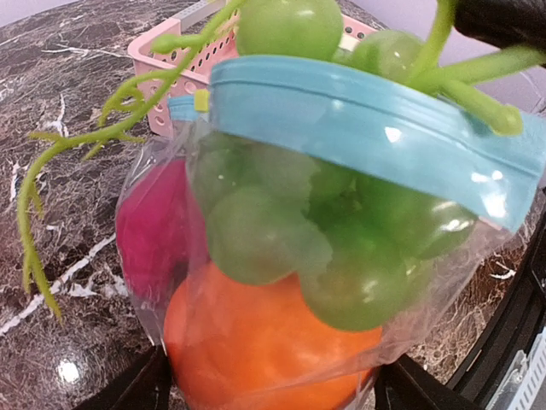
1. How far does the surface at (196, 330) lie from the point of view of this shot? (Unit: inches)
2.7 in.
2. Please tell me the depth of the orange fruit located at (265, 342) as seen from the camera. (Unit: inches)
2.3 in.
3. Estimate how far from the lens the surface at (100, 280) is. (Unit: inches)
6.6 in.
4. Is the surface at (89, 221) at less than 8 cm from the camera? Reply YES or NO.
NO.
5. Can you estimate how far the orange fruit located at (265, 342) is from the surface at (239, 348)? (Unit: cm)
0.7 cm.
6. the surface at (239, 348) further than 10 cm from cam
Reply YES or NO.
NO.
